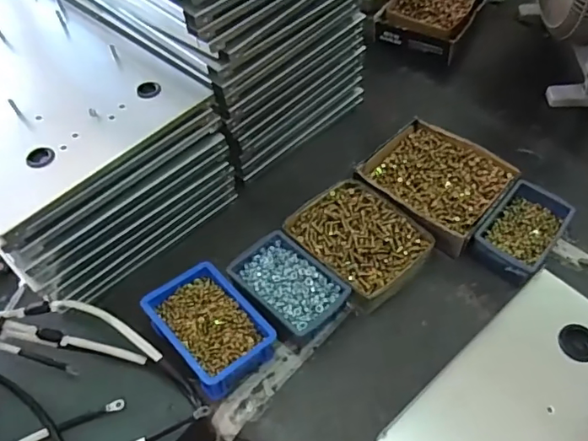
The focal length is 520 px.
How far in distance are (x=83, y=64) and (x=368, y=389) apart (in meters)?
0.562

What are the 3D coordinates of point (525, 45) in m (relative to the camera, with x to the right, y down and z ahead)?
(0.559, -0.422, 1.204)

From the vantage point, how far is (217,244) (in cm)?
79.1

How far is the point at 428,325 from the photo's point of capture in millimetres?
675

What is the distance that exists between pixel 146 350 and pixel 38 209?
0.640 ft

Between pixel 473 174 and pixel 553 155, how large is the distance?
0.177m

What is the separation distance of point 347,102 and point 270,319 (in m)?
0.471

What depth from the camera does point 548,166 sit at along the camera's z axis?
0.874 meters

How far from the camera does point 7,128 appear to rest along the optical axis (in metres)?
0.659

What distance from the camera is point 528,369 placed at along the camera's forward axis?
50.3 cm

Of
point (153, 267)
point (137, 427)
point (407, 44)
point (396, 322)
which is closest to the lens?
point (137, 427)

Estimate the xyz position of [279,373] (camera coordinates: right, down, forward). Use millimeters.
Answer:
(-15, 192, 643)

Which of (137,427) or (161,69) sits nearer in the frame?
(137,427)

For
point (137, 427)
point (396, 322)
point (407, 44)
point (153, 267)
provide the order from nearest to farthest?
point (137, 427) → point (396, 322) → point (153, 267) → point (407, 44)

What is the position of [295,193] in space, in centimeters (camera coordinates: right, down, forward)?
(0.7, -4.5, 89.4)

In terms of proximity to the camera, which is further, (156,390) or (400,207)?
(400,207)

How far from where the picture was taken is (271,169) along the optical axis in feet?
2.813

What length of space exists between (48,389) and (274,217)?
396mm

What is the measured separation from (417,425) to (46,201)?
1.505ft

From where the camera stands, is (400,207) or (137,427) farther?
(400,207)

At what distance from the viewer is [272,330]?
62.7 cm

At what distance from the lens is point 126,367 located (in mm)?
647

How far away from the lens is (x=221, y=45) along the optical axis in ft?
2.117
